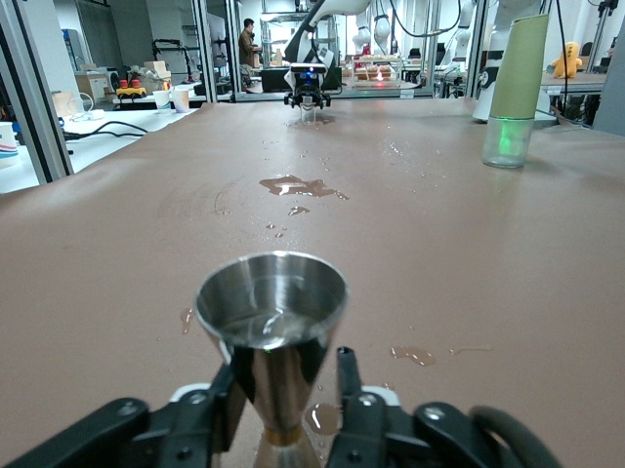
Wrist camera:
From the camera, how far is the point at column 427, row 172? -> Roughly 0.652 metres from the viewpoint.
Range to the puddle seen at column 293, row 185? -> Looks like 0.601 metres.
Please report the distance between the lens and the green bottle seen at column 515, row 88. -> Roughly 0.613 metres.
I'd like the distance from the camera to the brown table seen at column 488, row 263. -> It's 0.364 metres away.
